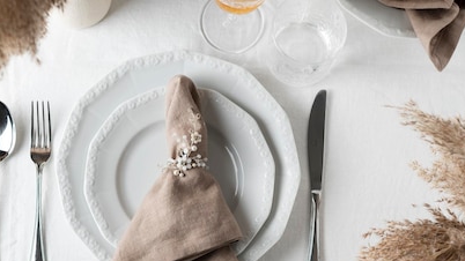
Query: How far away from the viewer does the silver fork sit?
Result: 114.7 centimeters.
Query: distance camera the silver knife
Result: 114.7 centimeters.
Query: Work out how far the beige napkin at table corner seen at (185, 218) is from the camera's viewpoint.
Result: 106.7 centimeters.
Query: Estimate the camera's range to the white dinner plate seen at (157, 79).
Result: 114.1 centimeters.
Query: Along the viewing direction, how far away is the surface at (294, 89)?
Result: 117.2 centimeters.
